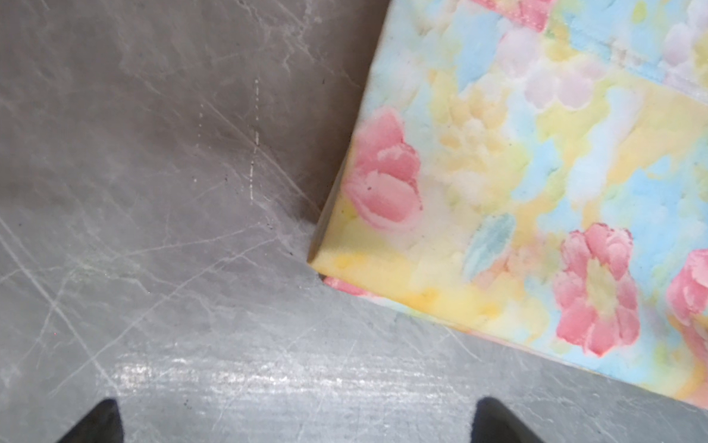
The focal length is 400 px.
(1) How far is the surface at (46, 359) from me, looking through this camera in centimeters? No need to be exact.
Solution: Roughly 14 cm from the viewpoint.
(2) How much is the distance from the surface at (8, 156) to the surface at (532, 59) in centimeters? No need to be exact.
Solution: 18 cm or so.
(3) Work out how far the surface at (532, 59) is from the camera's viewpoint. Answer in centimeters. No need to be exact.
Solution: Its depth is about 15 cm.
